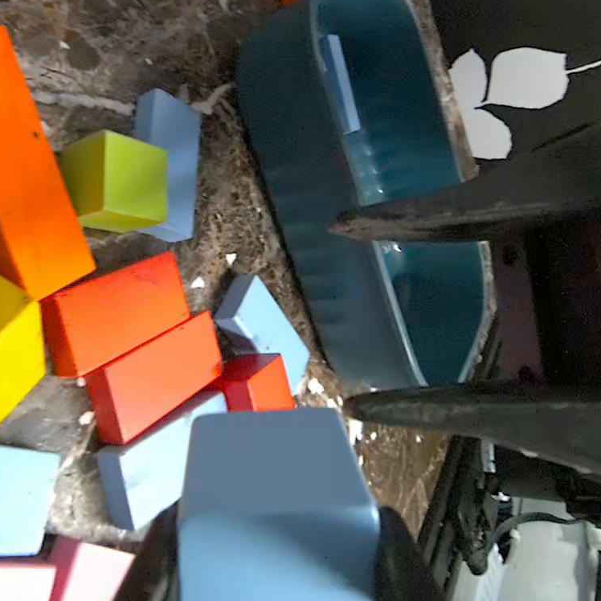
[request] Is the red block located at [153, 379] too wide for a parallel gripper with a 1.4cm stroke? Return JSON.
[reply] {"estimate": true}
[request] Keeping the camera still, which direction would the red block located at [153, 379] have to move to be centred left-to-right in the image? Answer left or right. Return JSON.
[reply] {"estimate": "right"}
